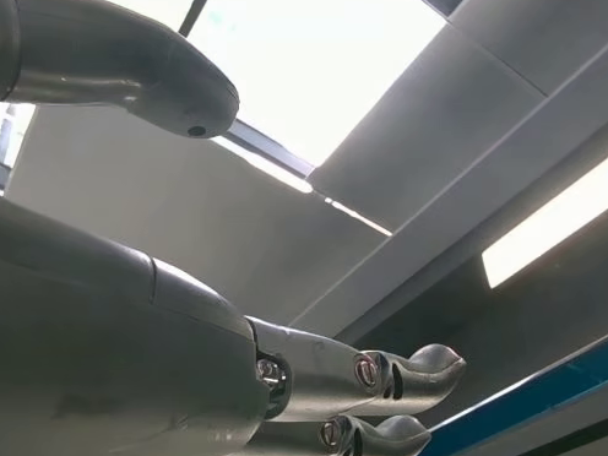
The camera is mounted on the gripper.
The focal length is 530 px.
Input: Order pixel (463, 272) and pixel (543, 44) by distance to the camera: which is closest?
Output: pixel (543, 44)
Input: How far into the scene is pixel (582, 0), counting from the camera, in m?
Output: 2.01
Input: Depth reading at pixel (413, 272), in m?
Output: 2.79
